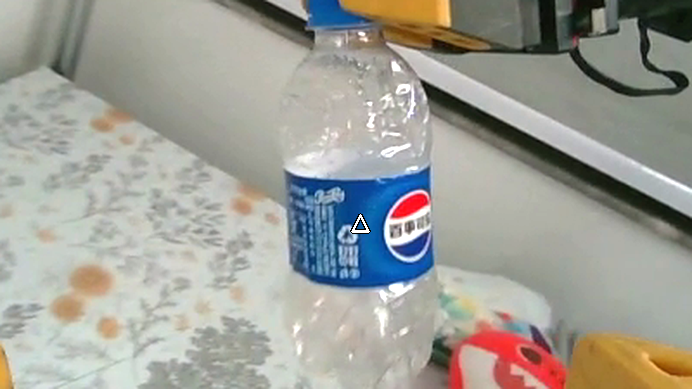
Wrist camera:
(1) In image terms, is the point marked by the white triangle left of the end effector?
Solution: nope
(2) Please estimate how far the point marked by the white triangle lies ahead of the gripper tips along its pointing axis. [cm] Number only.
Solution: 13.5
